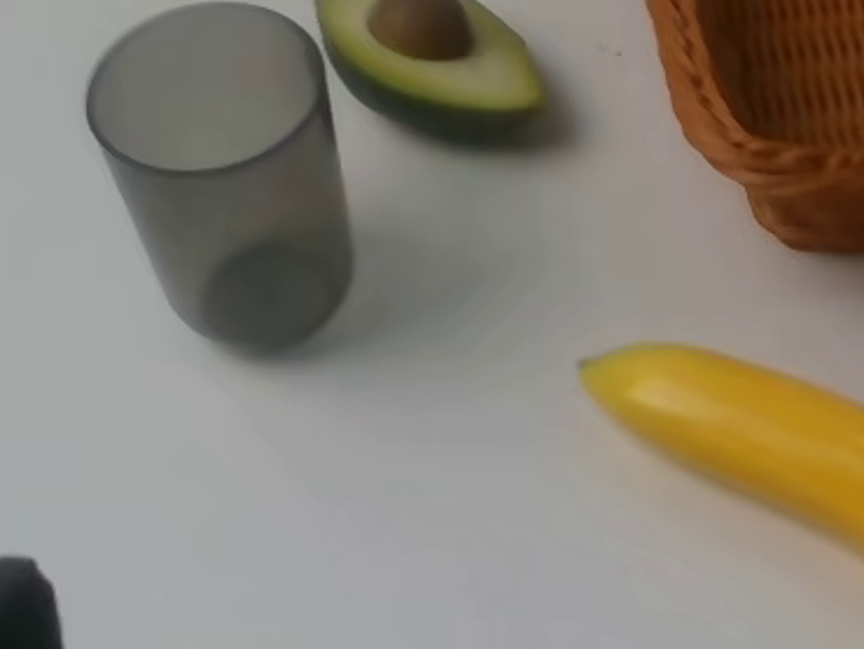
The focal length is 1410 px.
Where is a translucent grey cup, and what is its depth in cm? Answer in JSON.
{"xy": [223, 173], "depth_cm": 38.6}
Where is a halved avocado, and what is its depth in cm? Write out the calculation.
Position in the image: (426, 54)
Edge pixels: (315, 7), (543, 105)
Apparent size = sqrt((543 - 315)^2 + (105 - 7)^2) = 248 px
Physical size: about 8.9 cm
Depth = focal length * physical size / apparent size = 1410 * 8.9 / 248 = 50.6 cm
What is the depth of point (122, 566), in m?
0.419
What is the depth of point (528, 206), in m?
0.498
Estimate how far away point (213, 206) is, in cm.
39.6
